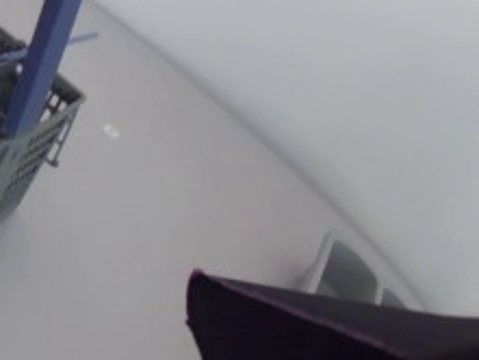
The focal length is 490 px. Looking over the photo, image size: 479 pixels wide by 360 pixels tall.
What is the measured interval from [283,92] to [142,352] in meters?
0.489

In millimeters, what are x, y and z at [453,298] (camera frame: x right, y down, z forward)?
(374, 190, 759)

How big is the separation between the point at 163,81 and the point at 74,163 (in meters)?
0.286

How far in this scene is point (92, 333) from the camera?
32.8cm

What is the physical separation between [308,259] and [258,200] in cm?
9.6

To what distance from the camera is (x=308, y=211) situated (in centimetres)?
68.7

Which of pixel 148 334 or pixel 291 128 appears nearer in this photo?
pixel 148 334

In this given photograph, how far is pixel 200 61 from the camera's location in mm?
759

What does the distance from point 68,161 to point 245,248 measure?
0.685ft

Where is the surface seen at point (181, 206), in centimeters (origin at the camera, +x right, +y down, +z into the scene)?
(-5.9, 2.7, 50.2)

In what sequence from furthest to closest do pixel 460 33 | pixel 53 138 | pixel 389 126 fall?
pixel 389 126
pixel 460 33
pixel 53 138

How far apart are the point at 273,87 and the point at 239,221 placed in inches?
10.53

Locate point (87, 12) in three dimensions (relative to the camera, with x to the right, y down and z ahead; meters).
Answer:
(-0.229, -0.268, 0.722)

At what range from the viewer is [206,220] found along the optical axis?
1.699 feet

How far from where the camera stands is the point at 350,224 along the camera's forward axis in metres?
0.755

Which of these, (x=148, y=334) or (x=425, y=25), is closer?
(x=148, y=334)

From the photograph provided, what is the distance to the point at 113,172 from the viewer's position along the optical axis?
472 millimetres

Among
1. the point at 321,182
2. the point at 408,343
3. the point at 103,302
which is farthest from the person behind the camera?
the point at 321,182

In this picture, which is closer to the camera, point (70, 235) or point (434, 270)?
point (70, 235)

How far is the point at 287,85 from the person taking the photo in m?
0.734

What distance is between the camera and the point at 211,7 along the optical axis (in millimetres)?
725

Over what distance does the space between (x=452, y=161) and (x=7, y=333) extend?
0.637 m

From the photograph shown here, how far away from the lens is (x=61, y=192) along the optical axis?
1.332 ft
